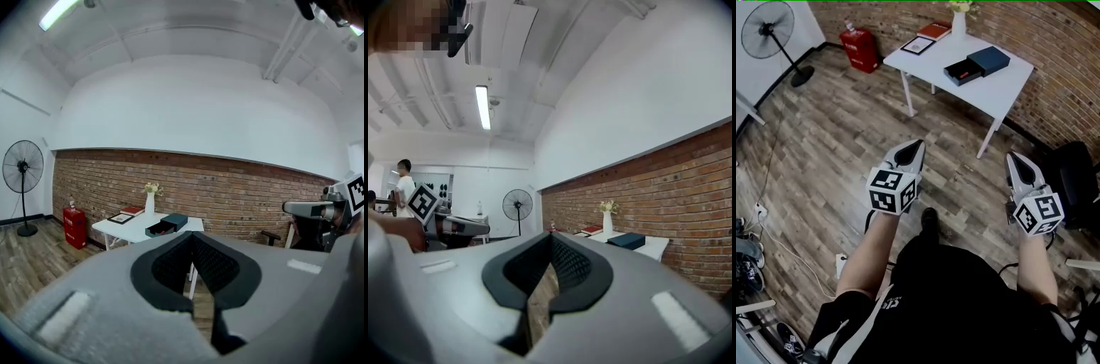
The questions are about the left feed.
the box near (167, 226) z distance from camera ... 79 cm
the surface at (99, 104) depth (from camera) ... 117 cm
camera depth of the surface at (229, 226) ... 110 cm
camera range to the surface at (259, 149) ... 94 cm
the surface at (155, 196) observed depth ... 120 cm
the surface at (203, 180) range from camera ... 114 cm
